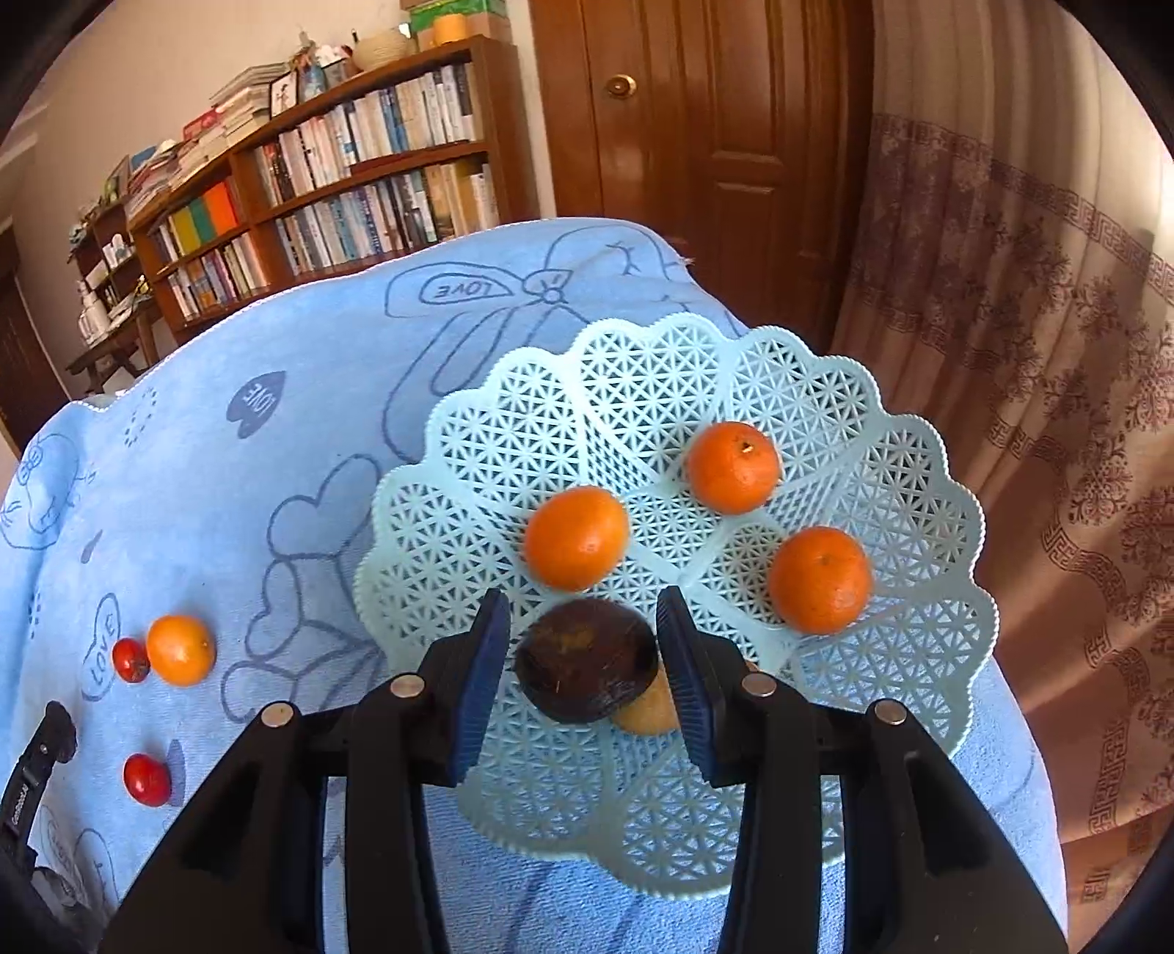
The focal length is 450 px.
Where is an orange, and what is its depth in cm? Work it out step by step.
Position in the image: (577, 538)
Edge pixels: (537, 577), (615, 498)
Size in the image = sqrt((615 - 537)^2 + (577 - 498)^2) = 111 px
Physical size: about 4.0 cm
Distance from the camera = focal length * physical size / size in the image = 450 * 4.0 / 111 = 16.2 cm
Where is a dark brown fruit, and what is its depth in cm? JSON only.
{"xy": [585, 660], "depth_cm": 11.5}
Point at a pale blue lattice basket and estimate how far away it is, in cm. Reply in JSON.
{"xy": [609, 412], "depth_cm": 20.6}
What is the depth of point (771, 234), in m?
1.00
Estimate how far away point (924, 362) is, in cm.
70.1
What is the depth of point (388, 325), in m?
0.33
